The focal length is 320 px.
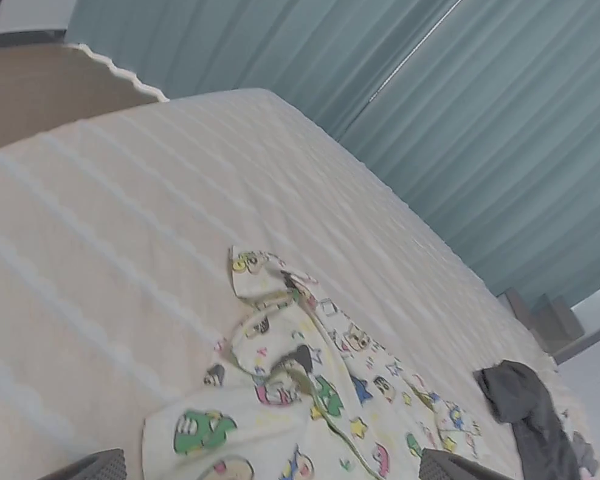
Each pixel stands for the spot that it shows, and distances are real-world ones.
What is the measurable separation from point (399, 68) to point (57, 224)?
4.608ft

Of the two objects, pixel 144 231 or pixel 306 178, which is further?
pixel 306 178

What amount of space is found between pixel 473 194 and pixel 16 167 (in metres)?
1.64

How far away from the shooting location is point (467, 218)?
1499 millimetres

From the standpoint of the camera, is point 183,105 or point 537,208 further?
point 537,208

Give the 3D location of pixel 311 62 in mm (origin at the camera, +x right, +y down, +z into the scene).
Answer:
(60, -791, 1335)

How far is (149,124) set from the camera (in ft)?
1.64

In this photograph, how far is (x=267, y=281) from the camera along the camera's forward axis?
385mm

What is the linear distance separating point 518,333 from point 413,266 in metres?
0.80

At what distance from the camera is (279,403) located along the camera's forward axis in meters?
0.25

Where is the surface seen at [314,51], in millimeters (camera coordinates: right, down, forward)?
(74, -831, 1315)

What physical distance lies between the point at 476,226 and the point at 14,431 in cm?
175.9

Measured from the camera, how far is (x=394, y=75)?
128.2cm

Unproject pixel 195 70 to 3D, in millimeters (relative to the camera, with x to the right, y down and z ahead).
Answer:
(-502, -870, 1466)

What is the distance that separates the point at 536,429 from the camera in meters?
0.55

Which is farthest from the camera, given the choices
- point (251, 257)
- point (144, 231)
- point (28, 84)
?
point (28, 84)

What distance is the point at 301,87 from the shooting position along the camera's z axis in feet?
4.57

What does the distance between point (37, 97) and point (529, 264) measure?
100.37 inches

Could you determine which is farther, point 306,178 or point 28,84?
point 28,84

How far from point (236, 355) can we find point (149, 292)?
0.339ft

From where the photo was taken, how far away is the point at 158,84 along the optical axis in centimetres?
154.0

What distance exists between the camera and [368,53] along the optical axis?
1.26 m

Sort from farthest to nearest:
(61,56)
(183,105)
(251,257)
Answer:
(61,56)
(183,105)
(251,257)
